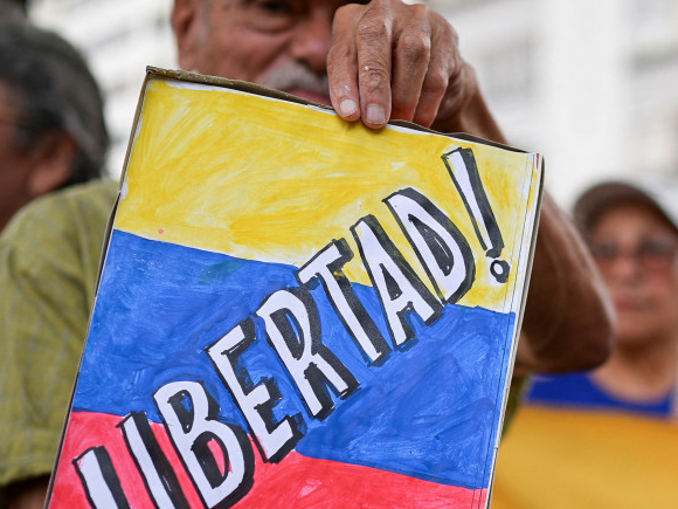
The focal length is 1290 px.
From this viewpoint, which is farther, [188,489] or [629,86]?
[629,86]

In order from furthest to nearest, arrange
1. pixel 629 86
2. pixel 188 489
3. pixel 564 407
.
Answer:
pixel 629 86
pixel 564 407
pixel 188 489

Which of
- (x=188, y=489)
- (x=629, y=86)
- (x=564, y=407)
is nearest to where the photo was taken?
(x=188, y=489)

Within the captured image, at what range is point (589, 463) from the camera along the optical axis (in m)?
3.24

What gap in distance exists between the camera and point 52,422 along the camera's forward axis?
1404mm

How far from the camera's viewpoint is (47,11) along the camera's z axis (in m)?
46.7

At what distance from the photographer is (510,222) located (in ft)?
3.89

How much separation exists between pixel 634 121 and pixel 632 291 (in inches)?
858

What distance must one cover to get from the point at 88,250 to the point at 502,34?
2647 centimetres

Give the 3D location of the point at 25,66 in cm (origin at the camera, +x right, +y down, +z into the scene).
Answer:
(-55, -33, 238)

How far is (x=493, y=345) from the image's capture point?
45.5 inches

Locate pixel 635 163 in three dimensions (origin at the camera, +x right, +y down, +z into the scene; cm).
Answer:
(566, -176, 2435)

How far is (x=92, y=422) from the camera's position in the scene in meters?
1.12

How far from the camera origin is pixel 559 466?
3240 mm

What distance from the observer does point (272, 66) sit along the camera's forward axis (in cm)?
162

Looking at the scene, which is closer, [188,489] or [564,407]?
[188,489]

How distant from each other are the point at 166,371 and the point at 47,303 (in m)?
0.40

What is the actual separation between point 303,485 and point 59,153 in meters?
1.42

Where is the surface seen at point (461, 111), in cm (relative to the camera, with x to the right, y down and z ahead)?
(14, -16, 144)

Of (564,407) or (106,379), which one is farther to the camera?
(564,407)

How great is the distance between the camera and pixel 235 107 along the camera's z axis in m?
1.19

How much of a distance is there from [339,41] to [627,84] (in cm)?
2432

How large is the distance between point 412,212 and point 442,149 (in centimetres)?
7
